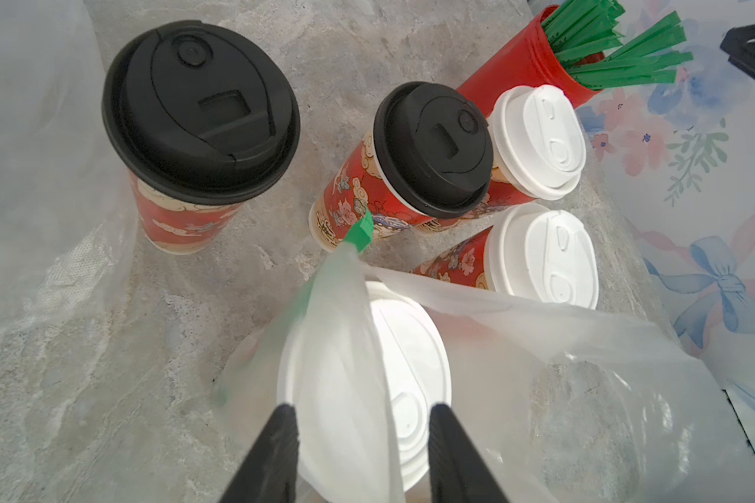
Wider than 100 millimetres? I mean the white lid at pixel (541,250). No
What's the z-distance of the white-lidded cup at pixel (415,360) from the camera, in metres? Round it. Roughly 0.19 metres
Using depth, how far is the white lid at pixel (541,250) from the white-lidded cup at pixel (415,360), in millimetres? Roughly 111 millimetres
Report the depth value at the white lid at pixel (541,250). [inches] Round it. Roughly 10 inches
